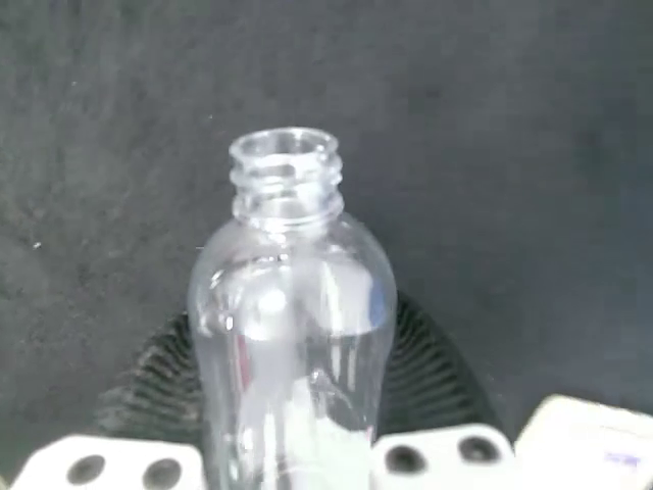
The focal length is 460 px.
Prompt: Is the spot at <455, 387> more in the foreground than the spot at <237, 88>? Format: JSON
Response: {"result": true}

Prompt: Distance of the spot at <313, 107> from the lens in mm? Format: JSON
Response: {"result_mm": 137}

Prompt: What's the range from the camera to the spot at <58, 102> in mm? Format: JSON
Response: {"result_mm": 130}

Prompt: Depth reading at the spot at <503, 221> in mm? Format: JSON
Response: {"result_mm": 156}

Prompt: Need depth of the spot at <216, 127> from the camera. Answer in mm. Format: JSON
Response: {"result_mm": 137}

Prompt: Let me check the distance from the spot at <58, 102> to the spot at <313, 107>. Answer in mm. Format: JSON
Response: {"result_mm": 72}

